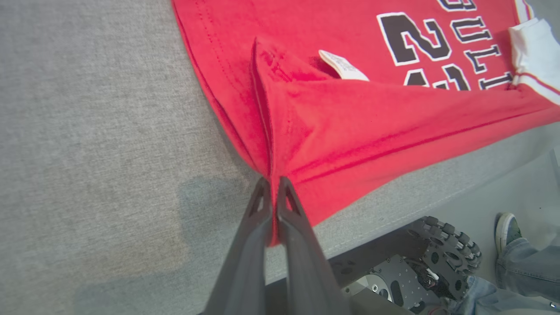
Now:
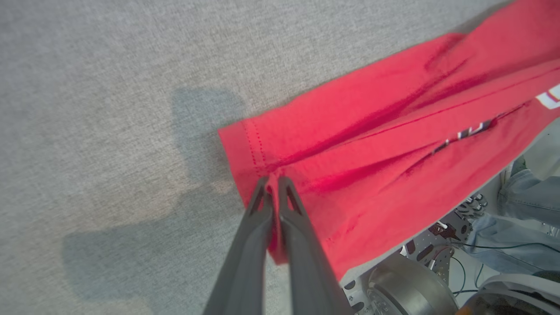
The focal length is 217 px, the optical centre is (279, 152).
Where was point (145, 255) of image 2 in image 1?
[49, 92]
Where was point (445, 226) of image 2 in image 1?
[436, 277]
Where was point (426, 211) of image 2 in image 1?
[389, 160]
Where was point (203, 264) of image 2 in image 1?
[110, 128]
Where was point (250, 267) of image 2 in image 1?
on the gripper
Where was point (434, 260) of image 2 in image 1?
out of view
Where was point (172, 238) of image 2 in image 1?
[86, 83]
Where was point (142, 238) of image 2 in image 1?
[55, 72]
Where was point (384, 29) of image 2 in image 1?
out of view
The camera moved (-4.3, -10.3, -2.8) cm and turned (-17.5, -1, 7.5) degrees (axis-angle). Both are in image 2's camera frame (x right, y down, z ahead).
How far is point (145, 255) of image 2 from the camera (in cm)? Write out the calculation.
Same point in image 1: (49, 92)
Lens distortion: too large to triangulate
Depth by eye ~ 12.1 cm
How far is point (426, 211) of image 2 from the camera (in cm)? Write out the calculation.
Same point in image 1: (389, 160)
Lens distortion: small
Without the rotation = (389, 160) rotated by (17.5, 1, -7.5) degrees = (395, 76)
Shift in y = 76 - 211 = -135 px
Pixels from centre = 76 - 152 = -76 px
Depth = (focal length * move down - pixels from centre * move ahead) / shift = (217 * (-10.3) - (-76) * (-2.8)) / (-135) = (-2235.1 - 212.8) / (-135) = -2447.9 / (-135) = 18.1 cm
